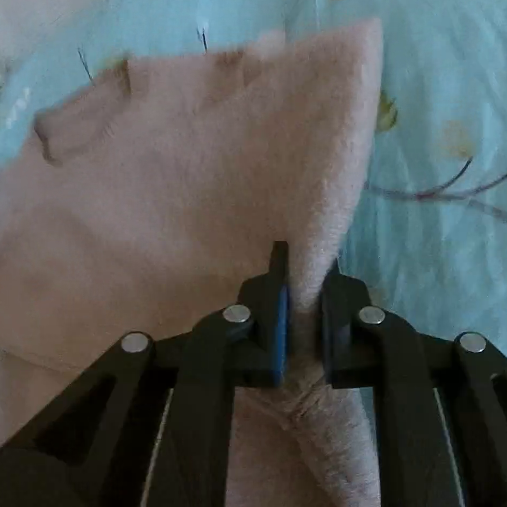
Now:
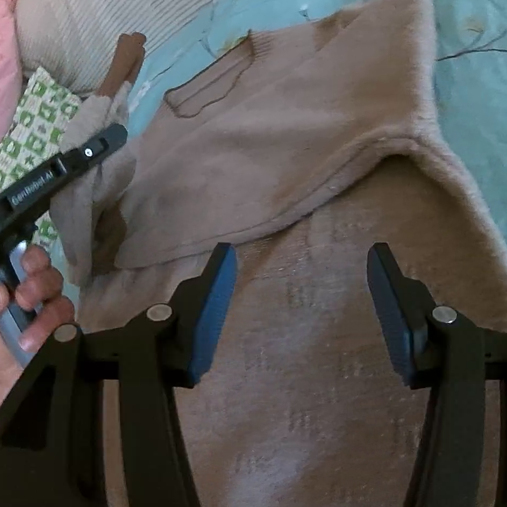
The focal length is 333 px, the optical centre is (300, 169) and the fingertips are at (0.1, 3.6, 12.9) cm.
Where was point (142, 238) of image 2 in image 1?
[6, 318]
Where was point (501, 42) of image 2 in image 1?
[499, 194]
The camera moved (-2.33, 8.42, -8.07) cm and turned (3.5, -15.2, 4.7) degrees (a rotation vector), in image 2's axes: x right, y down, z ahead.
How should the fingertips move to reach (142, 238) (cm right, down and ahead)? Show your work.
In image 1: (6, 318)
Lens distortion: too large to triangulate
Estimated depth ≈ 29.2 cm
Right of the camera ≈ -15.4 cm
Down from the camera ≈ 6.8 cm
Offset = (right, down, depth) − fingertips = (-15.4, 6.8, 29.2) − (0.1, 3.6, 12.9) = (-15.5, 3.2, 16.3) cm
If I closed now, would that point be between the fingertips? no
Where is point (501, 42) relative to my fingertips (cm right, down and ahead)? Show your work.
In image 1: (499, 194)
Lens distortion: too large to triangulate
Estimated depth ≈ 16.3 cm
Right of the camera ≈ 12.2 cm
Down from the camera ≈ -7.6 cm
Offset = (right, down, depth) − fingertips = (12.2, -7.6, 16.3) − (0.1, 3.6, 12.9) = (12.1, -11.2, 3.4) cm
If I closed now, would that point be between the fingertips? no
